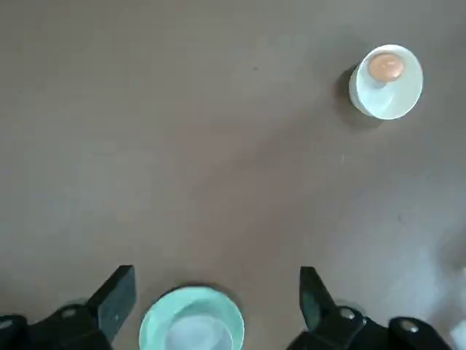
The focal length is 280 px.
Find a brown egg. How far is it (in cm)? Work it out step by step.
Position in the image: (386, 65)
Edges: (386, 53), (386, 82)
Size in pixels = 82 - 53 = 29 px
True size: about 4.5 cm
Distance from the camera = focal length * true size / size in pixels = 280 * 4.5 / 29 = 43.4 cm
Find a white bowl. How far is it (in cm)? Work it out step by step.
Position in the image: (384, 101)
Edges: (361, 62), (414, 104)
Size in pixels = sqrt((414 - 361)^2 + (104 - 62)^2) = 68 px
True size: about 11.4 cm
Distance from the camera = focal length * true size / size in pixels = 280 * 11.4 / 68 = 46.9 cm
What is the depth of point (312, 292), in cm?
11.5
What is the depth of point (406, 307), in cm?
57.9
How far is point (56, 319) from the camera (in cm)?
9.4
